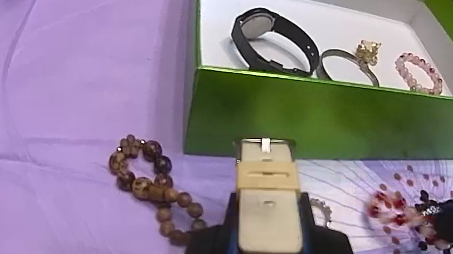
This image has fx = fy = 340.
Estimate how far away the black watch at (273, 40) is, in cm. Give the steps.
Real size ≈ 6.9 cm
Edge pixels: (231, 36), (316, 46)
Size in pixels = sqrt((316 - 231)^2 + (46 - 36)^2) = 86 px
Distance from the camera = focal length * real size / size in pixels = 340 * 6.9 / 86 = 27.3 cm
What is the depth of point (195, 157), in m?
0.204
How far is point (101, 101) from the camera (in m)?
0.207
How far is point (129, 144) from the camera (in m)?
0.188
